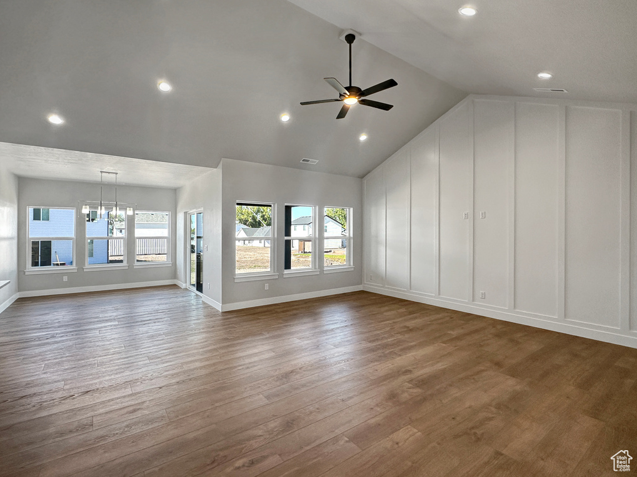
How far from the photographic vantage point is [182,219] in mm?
8231

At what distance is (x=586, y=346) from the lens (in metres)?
4.09

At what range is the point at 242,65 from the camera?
12.8 ft

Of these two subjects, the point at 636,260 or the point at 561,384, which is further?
the point at 636,260

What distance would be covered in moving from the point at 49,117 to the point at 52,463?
13.1ft

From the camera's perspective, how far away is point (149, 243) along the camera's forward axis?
8526 millimetres

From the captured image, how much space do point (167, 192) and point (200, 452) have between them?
788 cm

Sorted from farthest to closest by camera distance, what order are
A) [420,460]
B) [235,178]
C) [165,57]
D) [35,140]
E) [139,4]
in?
[235,178] → [35,140] → [165,57] → [139,4] → [420,460]

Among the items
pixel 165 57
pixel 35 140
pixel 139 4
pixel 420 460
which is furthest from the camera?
pixel 35 140

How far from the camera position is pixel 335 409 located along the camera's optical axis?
8.57 feet

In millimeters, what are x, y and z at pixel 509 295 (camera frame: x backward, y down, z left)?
(-5167, 936, -3125)

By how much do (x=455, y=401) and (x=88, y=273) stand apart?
8.39 m

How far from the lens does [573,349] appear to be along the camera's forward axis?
13.0ft

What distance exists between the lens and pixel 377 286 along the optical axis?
7.49 m

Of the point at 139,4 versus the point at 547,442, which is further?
the point at 139,4

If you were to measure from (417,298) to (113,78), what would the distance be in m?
6.13

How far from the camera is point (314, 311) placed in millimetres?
5773

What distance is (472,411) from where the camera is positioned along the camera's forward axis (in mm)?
2587

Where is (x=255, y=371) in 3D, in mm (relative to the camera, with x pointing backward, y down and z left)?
(-3319, 1403, 657)

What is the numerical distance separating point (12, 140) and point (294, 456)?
5363 mm

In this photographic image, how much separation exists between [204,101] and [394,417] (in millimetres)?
4326

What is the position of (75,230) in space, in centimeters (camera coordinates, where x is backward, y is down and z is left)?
(-755, -20, 582)

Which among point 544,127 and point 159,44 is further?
point 544,127
